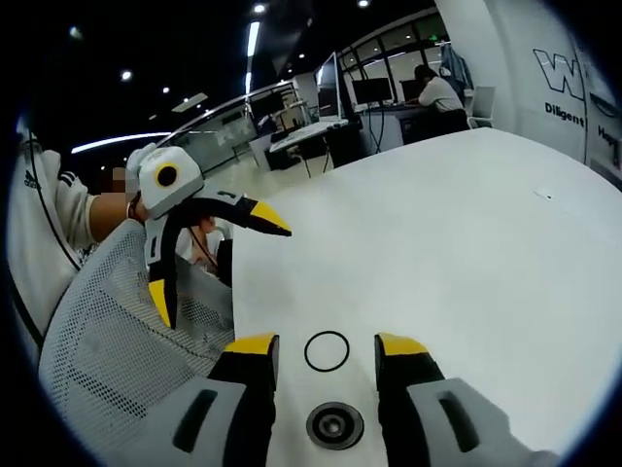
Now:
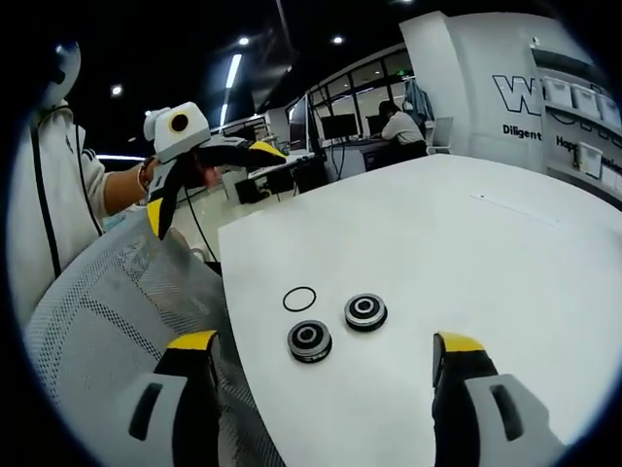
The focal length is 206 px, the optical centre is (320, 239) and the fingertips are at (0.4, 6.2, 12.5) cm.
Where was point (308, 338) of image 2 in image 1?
[333, 431]
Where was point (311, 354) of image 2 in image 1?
[338, 445]
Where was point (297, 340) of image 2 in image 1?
[320, 431]
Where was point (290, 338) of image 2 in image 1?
[310, 424]
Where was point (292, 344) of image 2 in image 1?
[311, 434]
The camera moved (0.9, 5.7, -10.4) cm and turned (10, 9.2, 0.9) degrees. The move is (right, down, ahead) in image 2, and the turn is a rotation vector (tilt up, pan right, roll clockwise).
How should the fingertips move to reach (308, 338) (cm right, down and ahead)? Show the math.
In image 1: (333, 431)
Lens distortion: too large to triangulate
Estimated depth ~ 17.7 cm
Right of the camera ~ -1.1 cm
Down from the camera ~ 9.2 cm
Offset = (right, down, depth) - fingertips = (-1.1, 9.2, 17.7) - (0.4, 6.2, 12.5) = (-1.5, 3.0, 5.2) cm
Is that point where the fingertips would close? no
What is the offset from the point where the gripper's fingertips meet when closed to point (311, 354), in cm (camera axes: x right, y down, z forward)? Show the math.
In image 1: (338, 445)
Lens distortion: too large to triangulate
Estimated depth ~ 16.4 cm
Right of the camera ~ -0.8 cm
Down from the camera ~ 10.3 cm
Offset = (right, down, depth) - fingertips = (-0.8, 10.3, 16.4) - (0.4, 6.2, 12.5) = (-1.2, 4.1, 3.9) cm
Is that point where the fingertips would close? no
